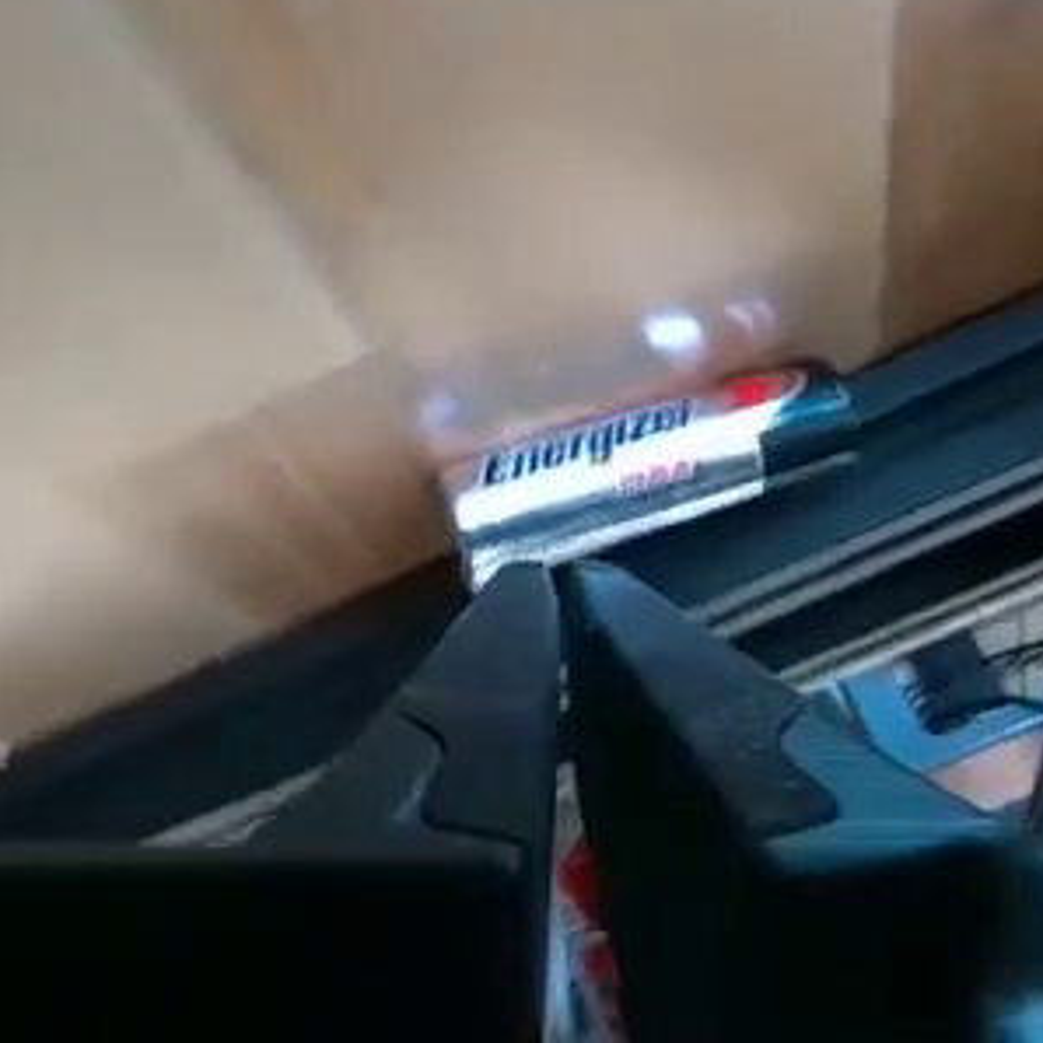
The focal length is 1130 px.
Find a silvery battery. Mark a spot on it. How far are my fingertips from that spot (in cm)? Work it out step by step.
Where the fingertips would meet: pixel (572, 604), depth ≈ 10.9 cm
Silvery battery: pixel (649, 467), depth ≈ 13.0 cm
Ahead = object depth − fingertip depth = 13.0 − 10.9 = 2.1 cm
Right of the fingertips ≈ 1.1 cm
Down from the fingertips ≈ -1.2 cm
Distance = √(ahead² + right² + down²) = √(2.1² + 1.1² + (-1.2)²) = 2.7 cm
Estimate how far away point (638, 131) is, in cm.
9.8
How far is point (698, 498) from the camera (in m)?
0.132
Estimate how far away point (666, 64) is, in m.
0.092
